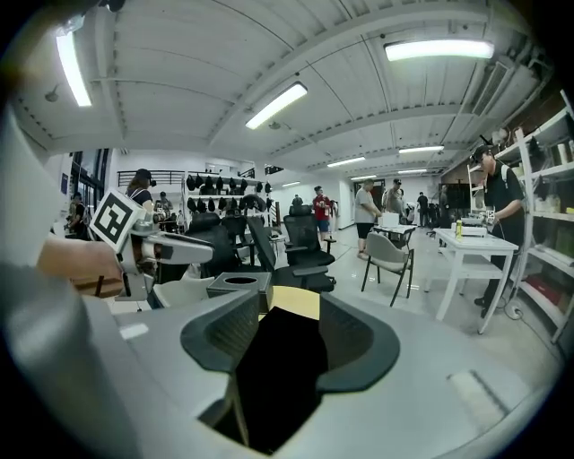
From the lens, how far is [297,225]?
6.461 feet

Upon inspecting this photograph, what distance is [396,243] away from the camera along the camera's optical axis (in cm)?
201.1

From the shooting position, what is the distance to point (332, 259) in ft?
4.984

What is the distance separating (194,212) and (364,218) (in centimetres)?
318.4

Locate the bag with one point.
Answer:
(278, 371)

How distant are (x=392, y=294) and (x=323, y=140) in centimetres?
354.2

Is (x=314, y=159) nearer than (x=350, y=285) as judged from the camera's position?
No

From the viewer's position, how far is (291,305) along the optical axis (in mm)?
428

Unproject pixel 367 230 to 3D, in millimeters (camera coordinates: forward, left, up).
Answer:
(2433, -1504, -110)

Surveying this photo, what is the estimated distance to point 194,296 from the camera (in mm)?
681

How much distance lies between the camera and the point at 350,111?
1.968m

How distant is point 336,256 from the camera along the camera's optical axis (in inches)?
110.72

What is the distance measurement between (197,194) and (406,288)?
3.753 m

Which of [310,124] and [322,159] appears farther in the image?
[322,159]

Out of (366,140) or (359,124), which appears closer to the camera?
(359,124)

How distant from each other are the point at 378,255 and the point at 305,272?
0.843 meters

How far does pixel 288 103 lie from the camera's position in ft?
4.733

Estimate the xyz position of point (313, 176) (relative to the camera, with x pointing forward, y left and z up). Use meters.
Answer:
(5.023, -0.897, 1.907)
